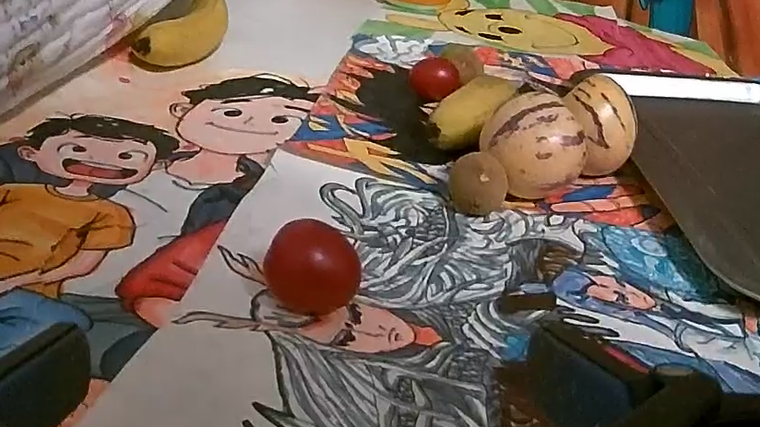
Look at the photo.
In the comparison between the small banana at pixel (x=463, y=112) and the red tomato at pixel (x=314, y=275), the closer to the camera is the red tomato.
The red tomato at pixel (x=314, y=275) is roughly 0.032 metres across.
